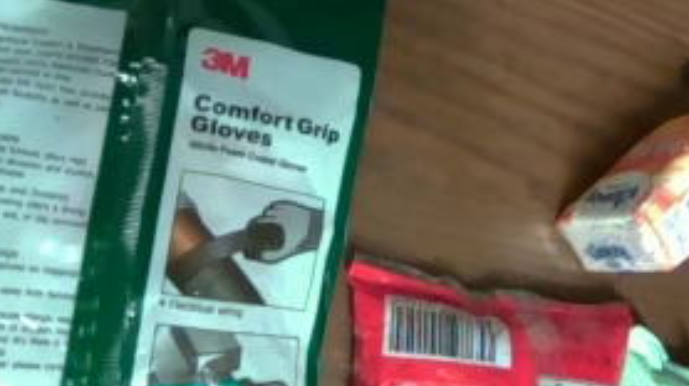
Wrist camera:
Tell me the distance from the viewpoint to point column 672, row 3. Answer in inches. Number only. -> 13.5
What is the distance between the camera and point column 120, row 189 in inches? Number only. -> 9.9
Could you check which is nearer to the camera, point column 474, row 77 or point column 296, row 342? -> point column 296, row 342
